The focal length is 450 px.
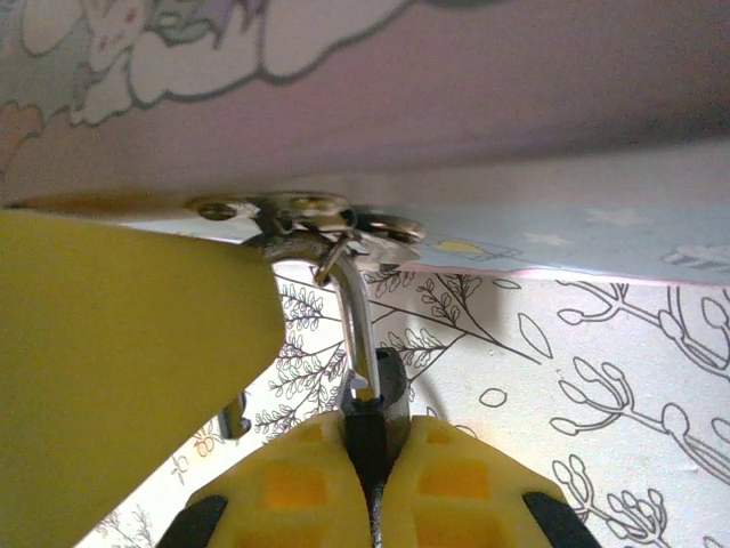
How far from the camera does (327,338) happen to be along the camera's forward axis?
0.131 m

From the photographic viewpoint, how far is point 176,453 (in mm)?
164

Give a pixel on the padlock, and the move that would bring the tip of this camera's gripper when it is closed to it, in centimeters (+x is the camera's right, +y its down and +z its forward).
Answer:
(390,399), offset (0.3, -1.2, -0.9)

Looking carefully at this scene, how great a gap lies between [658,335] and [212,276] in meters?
0.083

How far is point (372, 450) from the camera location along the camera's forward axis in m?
0.075

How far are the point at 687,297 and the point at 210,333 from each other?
86mm

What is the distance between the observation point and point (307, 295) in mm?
137

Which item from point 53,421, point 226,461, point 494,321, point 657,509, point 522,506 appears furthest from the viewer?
point 226,461

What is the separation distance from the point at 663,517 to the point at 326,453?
6.5 centimetres

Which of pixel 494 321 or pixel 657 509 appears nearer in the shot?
pixel 657 509

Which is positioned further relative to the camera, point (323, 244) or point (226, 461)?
point (226, 461)

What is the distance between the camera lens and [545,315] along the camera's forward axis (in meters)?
0.099

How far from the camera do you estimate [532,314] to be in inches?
3.94

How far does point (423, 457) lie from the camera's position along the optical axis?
73 mm

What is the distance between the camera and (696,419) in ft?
0.268

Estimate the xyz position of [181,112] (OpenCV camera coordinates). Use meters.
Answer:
(-0.022, -0.019, 0.053)

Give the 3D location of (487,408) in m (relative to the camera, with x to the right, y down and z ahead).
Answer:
(0.028, 0.031, 0.103)
